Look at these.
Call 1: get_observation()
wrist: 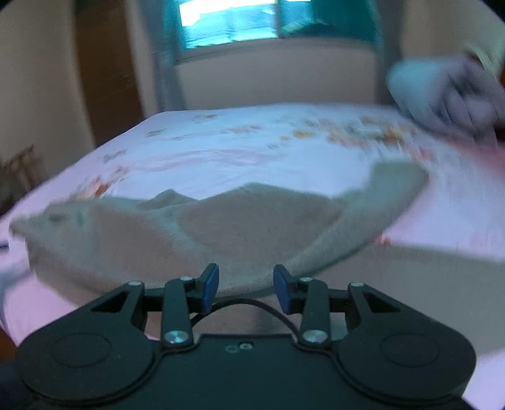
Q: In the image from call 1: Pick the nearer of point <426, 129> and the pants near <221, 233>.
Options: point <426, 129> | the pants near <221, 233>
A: the pants near <221, 233>
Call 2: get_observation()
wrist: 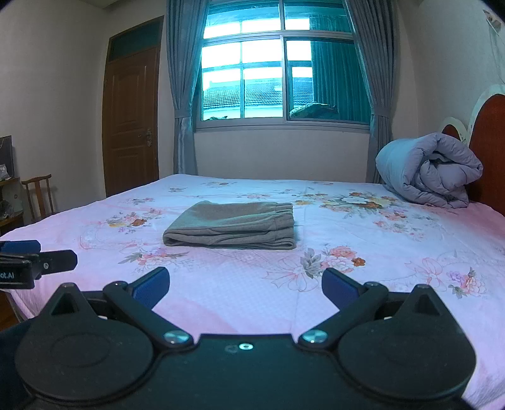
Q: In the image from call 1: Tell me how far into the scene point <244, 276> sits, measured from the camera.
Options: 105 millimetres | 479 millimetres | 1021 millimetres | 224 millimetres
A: 224 millimetres
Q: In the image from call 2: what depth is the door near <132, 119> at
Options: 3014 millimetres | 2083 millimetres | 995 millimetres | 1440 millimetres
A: 2083 millimetres
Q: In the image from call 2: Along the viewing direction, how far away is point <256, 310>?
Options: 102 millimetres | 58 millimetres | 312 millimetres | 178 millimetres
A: 312 millimetres
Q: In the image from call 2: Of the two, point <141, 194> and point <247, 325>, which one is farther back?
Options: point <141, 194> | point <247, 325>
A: point <141, 194>
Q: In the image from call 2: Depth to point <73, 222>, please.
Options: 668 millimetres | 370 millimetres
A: 668 millimetres
